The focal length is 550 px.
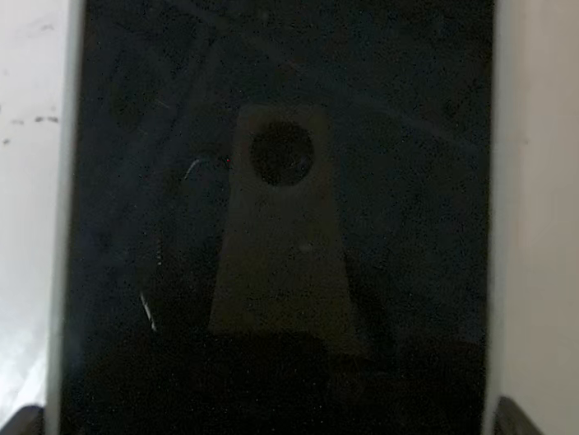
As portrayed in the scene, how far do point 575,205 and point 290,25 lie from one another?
0.06m

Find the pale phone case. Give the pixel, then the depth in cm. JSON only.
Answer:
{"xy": [70, 170], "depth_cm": 9.2}

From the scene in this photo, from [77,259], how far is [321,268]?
0.134 feet

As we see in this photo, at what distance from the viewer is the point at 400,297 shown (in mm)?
96

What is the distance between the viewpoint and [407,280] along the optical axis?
0.10m

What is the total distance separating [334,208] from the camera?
0.09m

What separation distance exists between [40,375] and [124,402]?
22 mm

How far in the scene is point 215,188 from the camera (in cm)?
9.3

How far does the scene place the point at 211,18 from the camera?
91mm

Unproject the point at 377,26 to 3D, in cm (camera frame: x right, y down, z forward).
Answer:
(1.5, -3.1, 9.2)

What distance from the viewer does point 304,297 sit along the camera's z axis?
0.10 m

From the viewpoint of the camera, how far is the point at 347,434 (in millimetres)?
96

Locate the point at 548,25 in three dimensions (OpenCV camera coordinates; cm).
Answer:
(4.9, -3.4, 10.3)

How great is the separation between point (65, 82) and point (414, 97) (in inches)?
2.54

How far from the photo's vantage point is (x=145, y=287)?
94 mm
